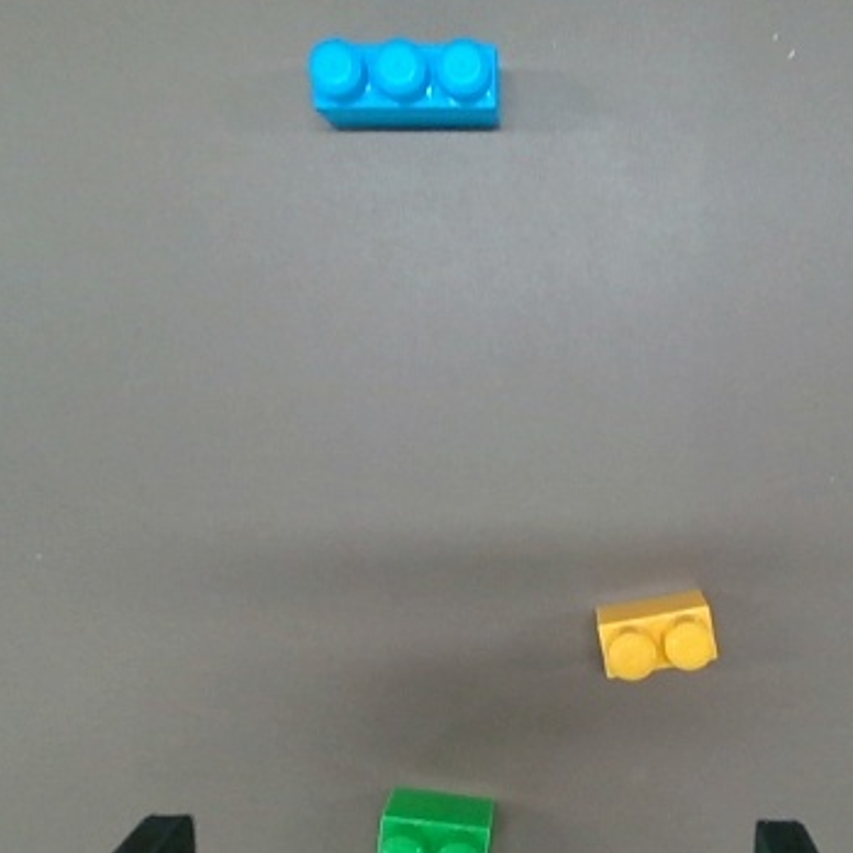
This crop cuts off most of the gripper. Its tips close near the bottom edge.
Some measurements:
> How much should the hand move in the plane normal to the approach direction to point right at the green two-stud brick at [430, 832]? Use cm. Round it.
The gripper should go 5 cm left and 17 cm down.
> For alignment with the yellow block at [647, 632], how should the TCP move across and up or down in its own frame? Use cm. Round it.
The sideways and vertical offset from the gripper's axis to the yellow block at [647, 632] is 7 cm right and 5 cm down.
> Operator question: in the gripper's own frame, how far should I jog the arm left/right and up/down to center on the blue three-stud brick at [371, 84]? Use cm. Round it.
Shift 8 cm left and 24 cm up.
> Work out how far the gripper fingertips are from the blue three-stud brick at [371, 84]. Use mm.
Looks like 417 mm.
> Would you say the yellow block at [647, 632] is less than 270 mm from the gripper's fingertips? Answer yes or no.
no
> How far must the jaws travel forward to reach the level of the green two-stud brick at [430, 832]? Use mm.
Still 357 mm.
